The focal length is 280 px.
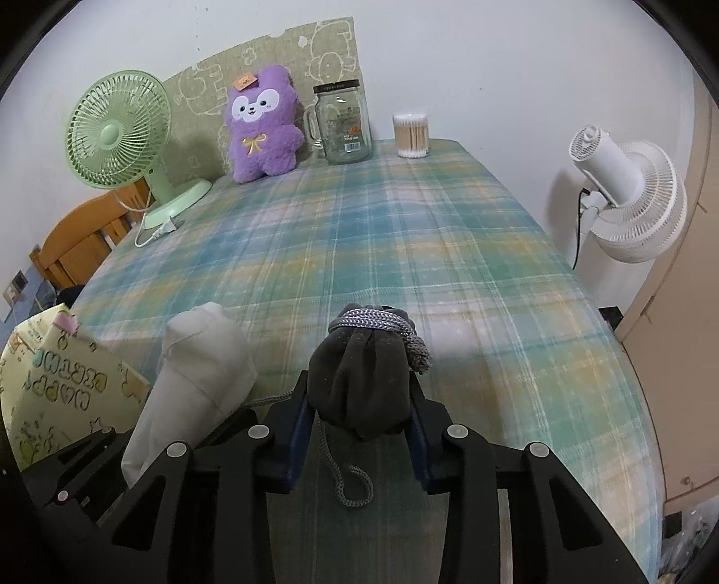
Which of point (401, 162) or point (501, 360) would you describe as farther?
point (401, 162)

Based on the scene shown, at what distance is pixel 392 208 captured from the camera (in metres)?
0.278

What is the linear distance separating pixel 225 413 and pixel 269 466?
5.1cm

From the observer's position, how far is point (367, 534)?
96 millimetres

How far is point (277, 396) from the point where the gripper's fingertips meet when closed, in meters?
0.054

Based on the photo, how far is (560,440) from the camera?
0.105 m

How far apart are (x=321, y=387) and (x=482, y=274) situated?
0.503 ft

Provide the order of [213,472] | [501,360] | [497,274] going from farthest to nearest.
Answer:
1. [497,274]
2. [501,360]
3. [213,472]

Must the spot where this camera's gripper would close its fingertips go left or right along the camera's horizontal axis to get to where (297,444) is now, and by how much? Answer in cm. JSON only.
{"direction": "left", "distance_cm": 2.0}

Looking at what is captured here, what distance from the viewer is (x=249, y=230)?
29.7cm

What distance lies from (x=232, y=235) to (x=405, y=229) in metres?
0.201

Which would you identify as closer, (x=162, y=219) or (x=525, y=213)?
(x=525, y=213)

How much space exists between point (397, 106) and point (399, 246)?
15.06 inches

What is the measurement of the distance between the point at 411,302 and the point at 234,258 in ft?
0.611

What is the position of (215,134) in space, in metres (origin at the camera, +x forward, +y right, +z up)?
(0.443, -0.299, 0.371)

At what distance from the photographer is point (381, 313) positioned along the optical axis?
0.118 m

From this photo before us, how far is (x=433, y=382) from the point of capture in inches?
5.72

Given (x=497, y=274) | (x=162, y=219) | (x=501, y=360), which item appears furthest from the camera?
(x=162, y=219)

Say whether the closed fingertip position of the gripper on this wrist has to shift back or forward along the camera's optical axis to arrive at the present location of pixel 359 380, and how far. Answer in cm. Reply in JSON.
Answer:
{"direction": "back", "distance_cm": 3.0}

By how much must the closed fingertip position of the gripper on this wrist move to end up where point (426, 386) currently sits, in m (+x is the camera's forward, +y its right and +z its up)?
(0.015, 0.037, -0.005)

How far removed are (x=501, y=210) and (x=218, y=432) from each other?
30.7 centimetres

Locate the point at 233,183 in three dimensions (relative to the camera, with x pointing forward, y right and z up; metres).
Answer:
(0.449, -0.233, 0.237)

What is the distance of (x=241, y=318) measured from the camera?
201 mm

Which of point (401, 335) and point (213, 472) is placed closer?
point (213, 472)

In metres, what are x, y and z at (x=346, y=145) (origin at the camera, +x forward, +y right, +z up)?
(0.379, -0.016, 0.257)

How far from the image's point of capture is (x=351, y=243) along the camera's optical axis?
9.55 inches

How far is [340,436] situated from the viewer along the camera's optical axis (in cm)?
13.3
